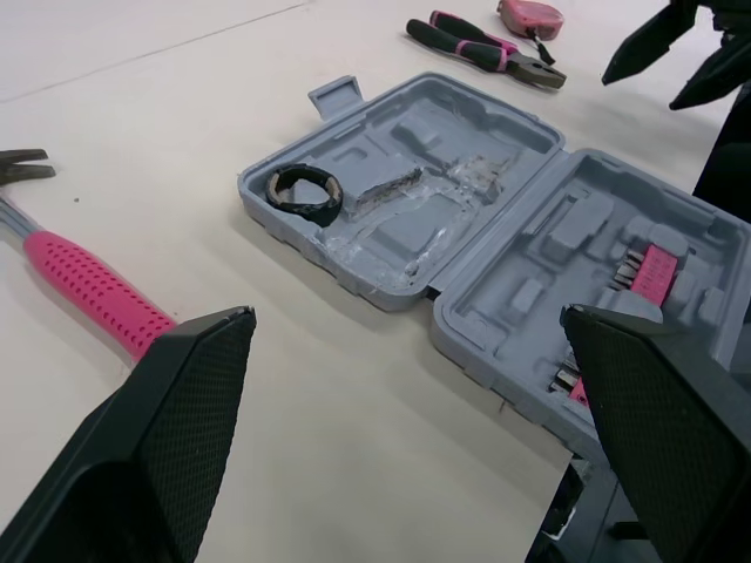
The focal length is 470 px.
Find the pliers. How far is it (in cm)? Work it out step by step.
Location: (450, 34)
Edge pixels: (412, 19), (563, 81)
Size in pixels = √((563 - 412)² + (81 - 19)²) = 163 px
True size ≈ 15.5 cm
Depth = focal length × true size / size in pixels = 470 × 15.5 / 163 = 44.7 cm
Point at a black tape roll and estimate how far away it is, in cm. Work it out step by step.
Location: (283, 178)
Edge pixels: (270, 177), (341, 206)
Size in pixels = √((341 - 270)² + (206 - 177)²) = 77 px
True size ≈ 4.4 cm
Depth = focal length × true size / size in pixels = 470 × 4.4 / 77 = 26.9 cm
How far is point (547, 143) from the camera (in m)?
0.321
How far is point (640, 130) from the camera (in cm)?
38.4
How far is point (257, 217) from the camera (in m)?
0.257
